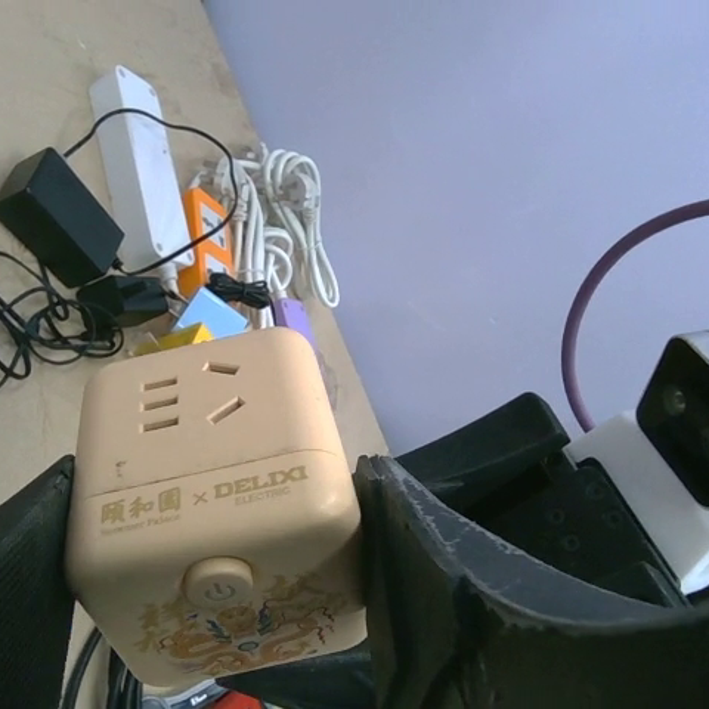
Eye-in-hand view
[INFO] the beige cube socket at 216,513 depth from viewpoint (mm): 111
[INFO] the black adapter at 46,207 overall length (mm): 79
[INFO] grip width for the black adapter at 46,207 (mm): 51
[INFO] width across the beige cube socket at 216,513 (mm): 52
